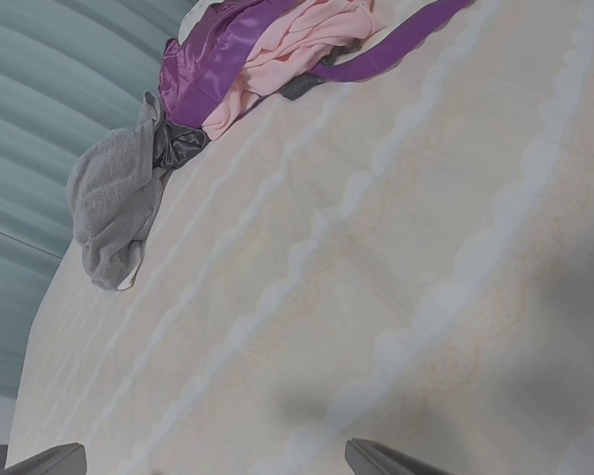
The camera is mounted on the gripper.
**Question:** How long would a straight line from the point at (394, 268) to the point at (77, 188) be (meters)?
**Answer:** 0.432m

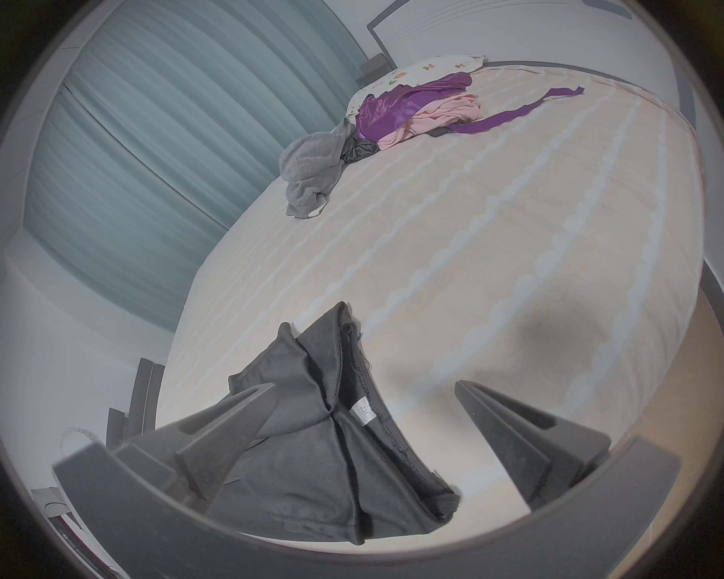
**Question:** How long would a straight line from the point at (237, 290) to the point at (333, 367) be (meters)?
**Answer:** 0.391m

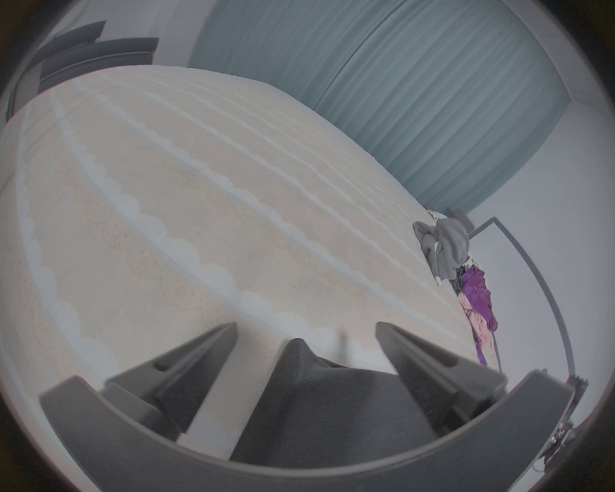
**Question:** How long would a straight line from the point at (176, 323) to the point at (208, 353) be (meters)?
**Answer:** 0.025m

